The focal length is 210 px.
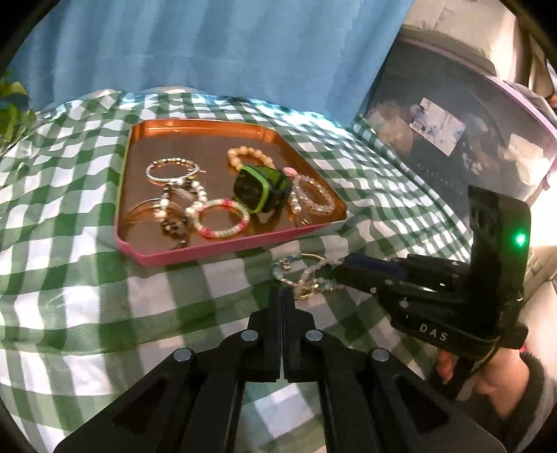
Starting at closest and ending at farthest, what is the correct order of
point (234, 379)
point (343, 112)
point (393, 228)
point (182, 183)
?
point (234, 379), point (182, 183), point (393, 228), point (343, 112)

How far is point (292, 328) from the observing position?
3.14 inches

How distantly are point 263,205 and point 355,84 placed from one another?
0.54 metres

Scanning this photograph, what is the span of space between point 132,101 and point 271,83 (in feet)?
1.10

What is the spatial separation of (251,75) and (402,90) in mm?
457

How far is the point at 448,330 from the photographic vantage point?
88 mm

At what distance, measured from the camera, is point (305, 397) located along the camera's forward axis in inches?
4.57

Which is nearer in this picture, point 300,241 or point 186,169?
point 300,241

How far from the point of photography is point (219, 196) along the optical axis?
0.22 m

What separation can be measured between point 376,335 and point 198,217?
0.20 meters

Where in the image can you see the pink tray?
(209, 251)

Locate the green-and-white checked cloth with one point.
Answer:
(87, 296)

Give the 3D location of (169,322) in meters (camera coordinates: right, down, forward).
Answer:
(-0.072, 0.057, 0.119)

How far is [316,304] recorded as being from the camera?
0.17 meters

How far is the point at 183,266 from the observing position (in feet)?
0.49

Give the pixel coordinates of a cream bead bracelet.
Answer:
(249, 151)

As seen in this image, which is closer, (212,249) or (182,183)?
(212,249)

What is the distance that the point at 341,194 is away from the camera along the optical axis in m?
0.31

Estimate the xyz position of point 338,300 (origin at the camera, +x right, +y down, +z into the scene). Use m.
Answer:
(0.054, 0.058, 0.182)

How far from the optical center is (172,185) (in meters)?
0.20

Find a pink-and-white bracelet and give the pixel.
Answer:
(219,218)

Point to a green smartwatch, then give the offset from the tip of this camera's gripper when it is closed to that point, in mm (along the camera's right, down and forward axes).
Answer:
(259, 190), offset (-18, -77, 65)
